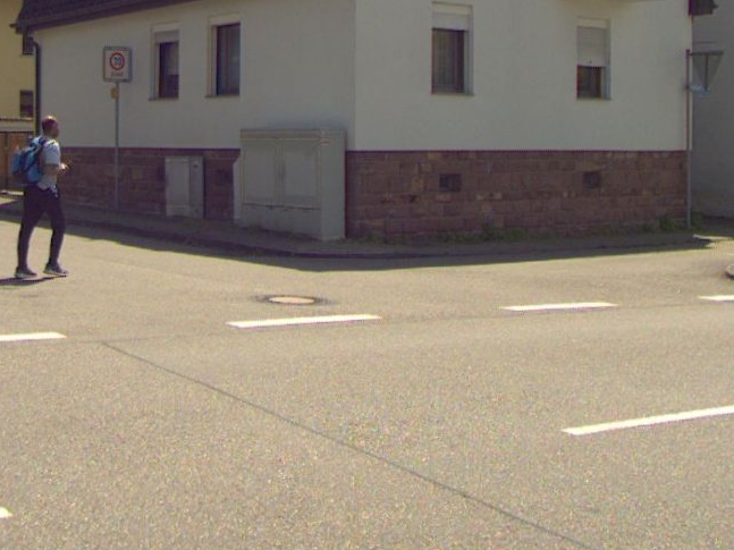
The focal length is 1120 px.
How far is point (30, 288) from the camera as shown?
10.5m

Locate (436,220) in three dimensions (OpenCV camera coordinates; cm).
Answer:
(108, -87, 1880)

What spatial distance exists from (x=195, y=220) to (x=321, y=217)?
2716 mm

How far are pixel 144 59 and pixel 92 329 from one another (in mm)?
14003

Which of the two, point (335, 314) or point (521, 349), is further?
point (335, 314)

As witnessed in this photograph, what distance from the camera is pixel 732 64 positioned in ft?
85.5

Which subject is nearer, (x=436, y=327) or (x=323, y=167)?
(x=436, y=327)

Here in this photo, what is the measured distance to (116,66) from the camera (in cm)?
2152

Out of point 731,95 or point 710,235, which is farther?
point 731,95

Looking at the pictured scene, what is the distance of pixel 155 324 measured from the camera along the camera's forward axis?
28.3 feet

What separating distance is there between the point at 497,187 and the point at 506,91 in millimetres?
1614

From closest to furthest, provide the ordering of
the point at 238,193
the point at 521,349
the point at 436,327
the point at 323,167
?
the point at 521,349 → the point at 436,327 → the point at 323,167 → the point at 238,193

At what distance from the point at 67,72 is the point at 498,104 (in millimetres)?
9584

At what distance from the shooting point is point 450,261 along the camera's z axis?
49.8 feet

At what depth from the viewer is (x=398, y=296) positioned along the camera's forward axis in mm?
11248

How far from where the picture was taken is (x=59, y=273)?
11.9 m

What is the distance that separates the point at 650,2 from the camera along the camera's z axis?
22380 mm

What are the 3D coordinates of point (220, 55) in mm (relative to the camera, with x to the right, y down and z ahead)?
(-2711, -3908, 20362)

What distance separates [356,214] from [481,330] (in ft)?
28.1

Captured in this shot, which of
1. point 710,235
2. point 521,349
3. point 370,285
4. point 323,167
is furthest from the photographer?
point 710,235

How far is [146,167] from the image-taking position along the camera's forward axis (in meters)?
21.4

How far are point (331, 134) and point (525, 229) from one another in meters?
4.67

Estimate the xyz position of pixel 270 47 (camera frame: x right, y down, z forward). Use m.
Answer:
(-1.60, -3.65, 18.50)
